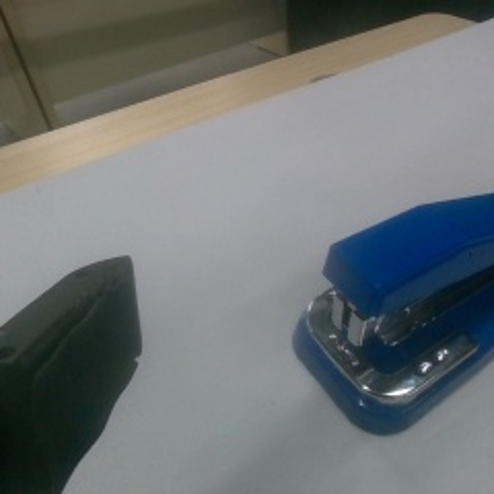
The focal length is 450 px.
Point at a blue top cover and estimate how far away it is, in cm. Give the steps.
Location: (443, 241)
Opposite edges: (424, 205), (458, 280)
Size in pixels = sqrt((458 - 424)**2 + (280 - 205)**2) = 82 px
Actual size ~ 2.8 cm
Depth = focal length * actual size / size in pixels = 450 * 2.8 / 82 = 15.4 cm
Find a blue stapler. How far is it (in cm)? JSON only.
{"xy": [437, 274], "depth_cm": 14.1}
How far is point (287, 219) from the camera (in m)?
0.24
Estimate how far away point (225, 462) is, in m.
0.15
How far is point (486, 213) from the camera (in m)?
0.17
